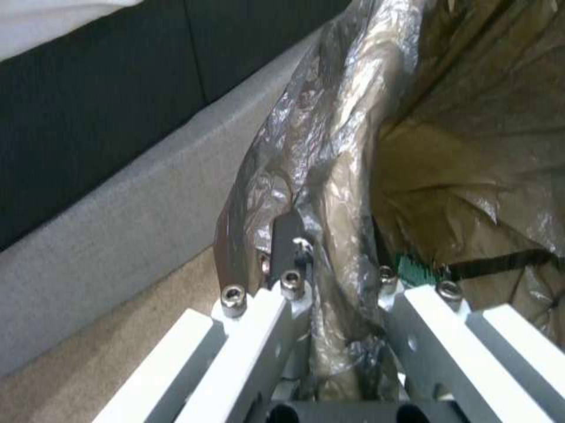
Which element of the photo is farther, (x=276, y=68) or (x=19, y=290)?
(x=276, y=68)

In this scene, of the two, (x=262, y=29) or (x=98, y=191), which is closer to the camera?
(x=98, y=191)

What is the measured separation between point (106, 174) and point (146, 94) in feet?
0.290

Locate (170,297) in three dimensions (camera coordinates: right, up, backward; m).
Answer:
(-0.183, -0.102, -0.468)

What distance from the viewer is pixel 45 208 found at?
12.10 inches

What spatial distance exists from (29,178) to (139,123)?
118 mm

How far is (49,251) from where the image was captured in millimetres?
334

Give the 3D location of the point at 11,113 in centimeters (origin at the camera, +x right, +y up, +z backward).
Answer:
(-24.2, 6.8, -25.2)

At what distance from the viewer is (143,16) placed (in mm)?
300

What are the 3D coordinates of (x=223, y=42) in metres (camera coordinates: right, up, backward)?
(-0.081, 0.180, -0.391)

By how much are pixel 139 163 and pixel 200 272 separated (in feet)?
0.608

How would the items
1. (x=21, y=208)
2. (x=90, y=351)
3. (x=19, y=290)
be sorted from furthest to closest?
1. (x=90, y=351)
2. (x=19, y=290)
3. (x=21, y=208)

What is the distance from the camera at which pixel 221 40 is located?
386mm

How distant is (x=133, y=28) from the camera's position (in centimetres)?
29.6

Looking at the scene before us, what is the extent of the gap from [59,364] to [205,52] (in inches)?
15.78

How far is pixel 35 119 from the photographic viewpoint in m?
0.266

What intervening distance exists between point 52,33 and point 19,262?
0.203m

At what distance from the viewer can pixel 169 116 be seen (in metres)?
0.375

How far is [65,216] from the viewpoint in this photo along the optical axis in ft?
1.070

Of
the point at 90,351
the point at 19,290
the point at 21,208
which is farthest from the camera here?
the point at 90,351

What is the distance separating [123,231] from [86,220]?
0.049m

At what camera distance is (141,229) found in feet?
1.319
